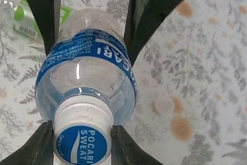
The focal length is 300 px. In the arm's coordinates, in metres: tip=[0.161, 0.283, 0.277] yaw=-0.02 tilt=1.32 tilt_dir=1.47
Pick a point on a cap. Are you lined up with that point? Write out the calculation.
Cap: at (82, 140)
Where the gripper would land, going straight down: (84, 131)
Offset right in the image ≈ -0.003 m
Offset up in the image ≈ -0.007 m
Image right, in the arm's axes = (cos(yaw), sin(yaw)) = (cos(-0.02), sin(-0.02)) = (1.000, -0.020)
Image up, in the arm's axes = (-sin(yaw), cos(yaw)) = (0.020, 1.000)
Move = offset right × image right + offset up × image up = -0.003 × (1.000, -0.020) + (-0.007) × (0.020, 1.000) = (-0.003, -0.007) m
New position = tip + move = (0.161, 0.283) + (-0.003, -0.007) = (0.158, 0.276) m
Length of the move = √((-0.003)² + (-0.007)²) = 0.008 m
Lined up (within 0.02 m)? 0.008 < 0.02, so yes
